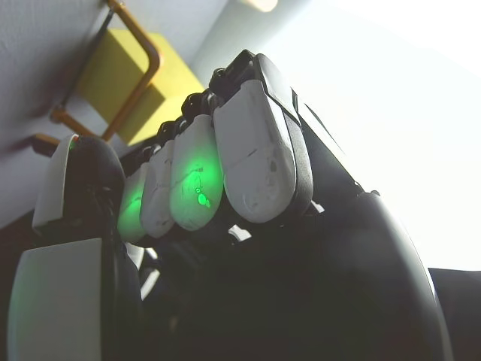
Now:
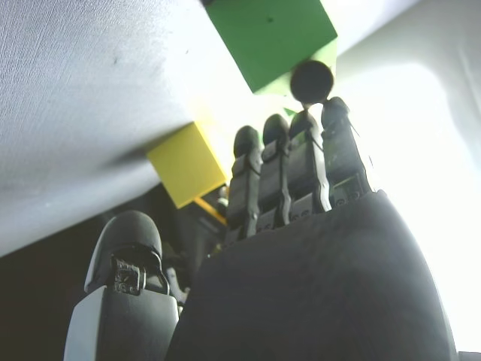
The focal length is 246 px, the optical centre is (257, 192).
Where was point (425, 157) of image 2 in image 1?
[445, 24]
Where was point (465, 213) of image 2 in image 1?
out of view
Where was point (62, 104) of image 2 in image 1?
out of view
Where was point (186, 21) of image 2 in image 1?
out of view
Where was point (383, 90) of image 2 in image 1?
out of view
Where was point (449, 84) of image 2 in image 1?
out of view
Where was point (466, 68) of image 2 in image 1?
out of view
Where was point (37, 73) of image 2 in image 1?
out of view
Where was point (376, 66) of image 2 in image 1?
out of view
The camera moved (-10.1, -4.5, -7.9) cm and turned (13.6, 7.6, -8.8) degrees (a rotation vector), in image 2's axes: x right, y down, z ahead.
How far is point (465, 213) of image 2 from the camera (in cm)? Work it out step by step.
Match in image 1: out of view, so can't triangulate
Depth ≈ 55.2 cm
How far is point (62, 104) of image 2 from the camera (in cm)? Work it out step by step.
Match in image 1: out of view, so can't triangulate
Depth ≈ 17.9 cm
